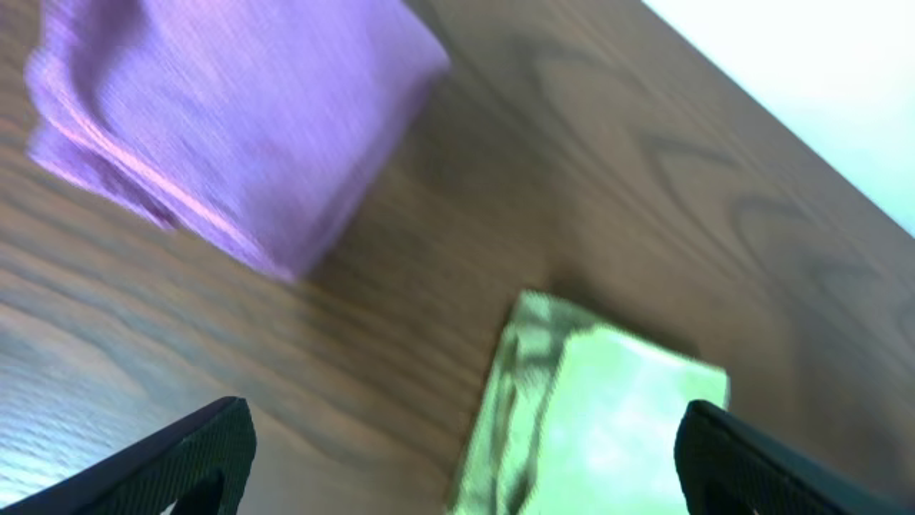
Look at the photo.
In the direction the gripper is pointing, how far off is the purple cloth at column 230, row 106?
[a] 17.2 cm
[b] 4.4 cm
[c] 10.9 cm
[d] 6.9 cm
c

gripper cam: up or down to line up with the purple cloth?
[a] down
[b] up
b

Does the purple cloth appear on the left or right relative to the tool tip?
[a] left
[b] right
a

